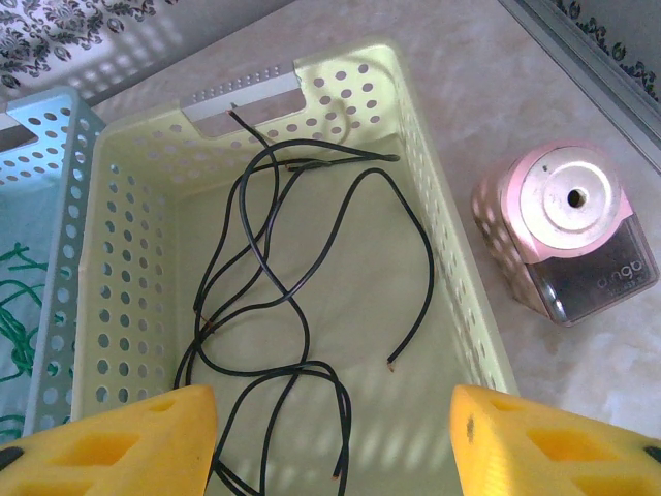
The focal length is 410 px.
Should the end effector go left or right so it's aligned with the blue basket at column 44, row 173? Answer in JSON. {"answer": "left"}
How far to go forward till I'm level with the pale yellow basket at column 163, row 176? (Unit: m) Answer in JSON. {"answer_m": 0.238}
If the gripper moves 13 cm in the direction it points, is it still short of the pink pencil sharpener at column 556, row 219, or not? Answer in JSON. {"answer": false}
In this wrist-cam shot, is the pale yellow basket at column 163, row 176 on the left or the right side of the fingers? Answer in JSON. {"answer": "left"}
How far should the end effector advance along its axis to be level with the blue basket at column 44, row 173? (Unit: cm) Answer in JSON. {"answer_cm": 28.6}
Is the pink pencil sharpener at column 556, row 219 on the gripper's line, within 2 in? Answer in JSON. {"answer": false}
